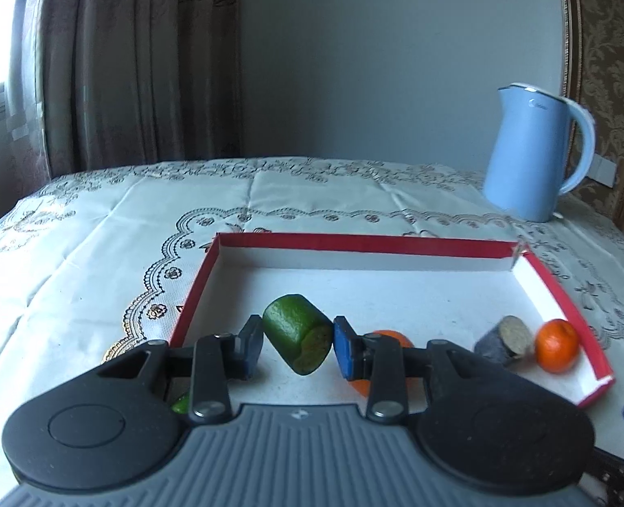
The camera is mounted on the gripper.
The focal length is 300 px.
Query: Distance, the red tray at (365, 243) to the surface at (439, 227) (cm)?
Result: 15.9 cm
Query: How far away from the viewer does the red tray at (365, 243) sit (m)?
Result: 0.268 m
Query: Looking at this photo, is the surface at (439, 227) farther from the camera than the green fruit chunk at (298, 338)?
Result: Yes
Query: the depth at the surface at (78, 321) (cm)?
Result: 19.4 cm
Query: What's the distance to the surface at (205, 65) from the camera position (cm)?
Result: 92.8 cm
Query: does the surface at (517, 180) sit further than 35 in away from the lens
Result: No
